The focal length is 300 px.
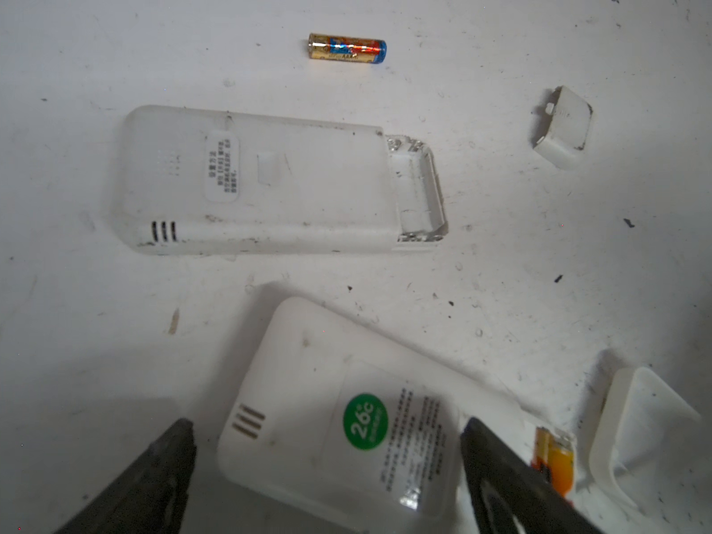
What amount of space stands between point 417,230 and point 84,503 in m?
0.146

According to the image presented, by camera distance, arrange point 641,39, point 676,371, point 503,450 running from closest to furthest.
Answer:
point 503,450 < point 676,371 < point 641,39

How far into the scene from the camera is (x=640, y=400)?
5.89 inches

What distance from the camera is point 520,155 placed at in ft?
0.598

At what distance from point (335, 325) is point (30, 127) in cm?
13.7

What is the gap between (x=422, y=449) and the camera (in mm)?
100

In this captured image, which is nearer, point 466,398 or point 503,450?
point 503,450

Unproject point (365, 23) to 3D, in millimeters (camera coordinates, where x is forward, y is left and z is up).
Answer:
(176, -5, 135)

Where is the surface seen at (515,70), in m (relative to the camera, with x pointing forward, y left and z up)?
(0.207, -0.103, 0.121)

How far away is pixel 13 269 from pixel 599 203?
0.278 m

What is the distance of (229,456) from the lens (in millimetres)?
84

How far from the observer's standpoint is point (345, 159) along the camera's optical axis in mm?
125

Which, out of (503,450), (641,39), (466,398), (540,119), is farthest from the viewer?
(641,39)

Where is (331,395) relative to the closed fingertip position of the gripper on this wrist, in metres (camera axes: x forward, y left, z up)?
(0.001, -0.002, 0.011)

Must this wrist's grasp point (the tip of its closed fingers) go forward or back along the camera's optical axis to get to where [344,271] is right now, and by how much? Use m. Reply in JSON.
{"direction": "forward", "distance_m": 0.033}

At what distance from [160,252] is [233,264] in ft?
0.084

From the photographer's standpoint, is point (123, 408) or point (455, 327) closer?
point (123, 408)

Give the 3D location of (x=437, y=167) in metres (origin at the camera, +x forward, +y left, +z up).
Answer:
(0.160, -0.041, 0.048)

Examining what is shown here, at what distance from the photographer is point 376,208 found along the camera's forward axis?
0.123 metres

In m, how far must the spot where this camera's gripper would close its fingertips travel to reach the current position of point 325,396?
0.011

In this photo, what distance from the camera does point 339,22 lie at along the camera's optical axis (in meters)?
0.170

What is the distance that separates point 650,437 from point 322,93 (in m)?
0.215

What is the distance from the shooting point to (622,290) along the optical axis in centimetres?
17.5

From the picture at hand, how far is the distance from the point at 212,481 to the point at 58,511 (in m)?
0.041

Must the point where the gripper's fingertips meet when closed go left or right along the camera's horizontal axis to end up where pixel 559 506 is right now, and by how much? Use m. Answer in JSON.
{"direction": "right", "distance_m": 0.052}

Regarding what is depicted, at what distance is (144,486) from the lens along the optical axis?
0.218ft
